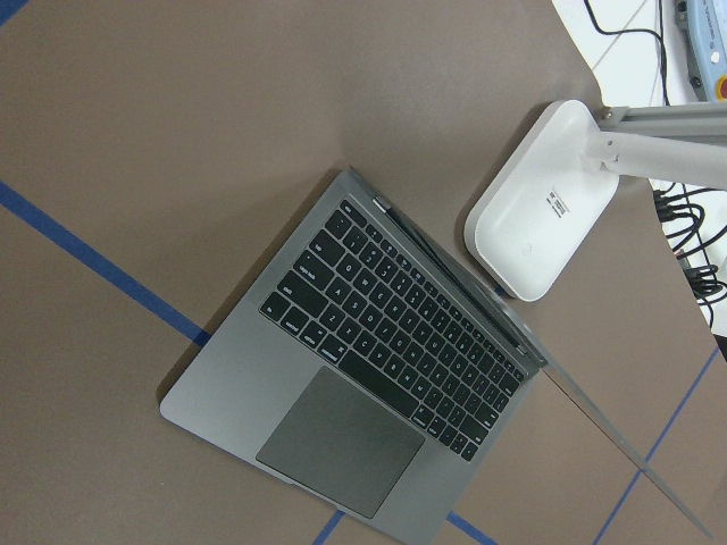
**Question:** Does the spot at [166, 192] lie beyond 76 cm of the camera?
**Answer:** No.

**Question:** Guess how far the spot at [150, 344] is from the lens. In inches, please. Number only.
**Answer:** 13.5

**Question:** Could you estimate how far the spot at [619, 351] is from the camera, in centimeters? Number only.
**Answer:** 61.5

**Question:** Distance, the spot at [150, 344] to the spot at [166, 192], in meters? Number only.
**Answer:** 0.099

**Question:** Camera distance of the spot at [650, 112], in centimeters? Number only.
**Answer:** 47.9

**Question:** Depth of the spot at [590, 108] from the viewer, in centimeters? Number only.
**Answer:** 50.6

